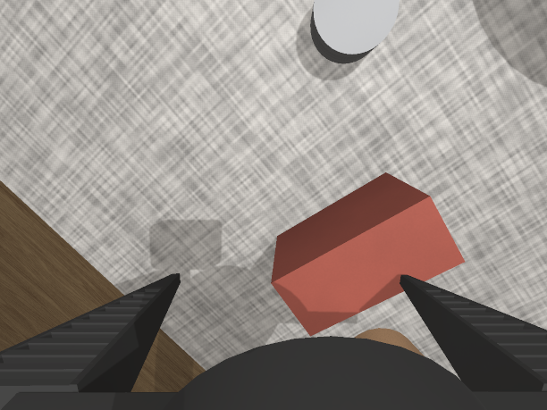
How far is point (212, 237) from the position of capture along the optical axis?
0.631 feet

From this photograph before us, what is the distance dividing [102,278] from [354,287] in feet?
4.44

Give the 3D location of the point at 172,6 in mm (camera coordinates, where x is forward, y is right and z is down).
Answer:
(152, -57, -111)

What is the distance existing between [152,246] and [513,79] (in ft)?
0.81

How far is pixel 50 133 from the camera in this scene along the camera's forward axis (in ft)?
0.58

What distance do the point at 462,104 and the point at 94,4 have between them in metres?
0.22

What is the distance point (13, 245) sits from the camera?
1.18 m

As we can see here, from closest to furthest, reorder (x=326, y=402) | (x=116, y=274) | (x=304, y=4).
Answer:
(x=326, y=402) → (x=304, y=4) → (x=116, y=274)

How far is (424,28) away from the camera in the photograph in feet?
0.48

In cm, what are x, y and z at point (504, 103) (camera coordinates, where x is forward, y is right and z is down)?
(15.6, 13.3, -5.9)

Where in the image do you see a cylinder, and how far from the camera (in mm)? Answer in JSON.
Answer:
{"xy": [352, 20], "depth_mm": 129}

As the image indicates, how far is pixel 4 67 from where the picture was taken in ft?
0.55

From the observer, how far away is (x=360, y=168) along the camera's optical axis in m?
0.17

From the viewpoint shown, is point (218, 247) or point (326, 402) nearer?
point (326, 402)

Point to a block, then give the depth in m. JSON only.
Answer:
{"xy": [360, 252], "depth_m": 0.126}

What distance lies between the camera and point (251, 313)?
20.9 centimetres

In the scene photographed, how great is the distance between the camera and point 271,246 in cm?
19.2

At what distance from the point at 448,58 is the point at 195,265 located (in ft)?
0.68

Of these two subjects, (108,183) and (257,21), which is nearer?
(257,21)
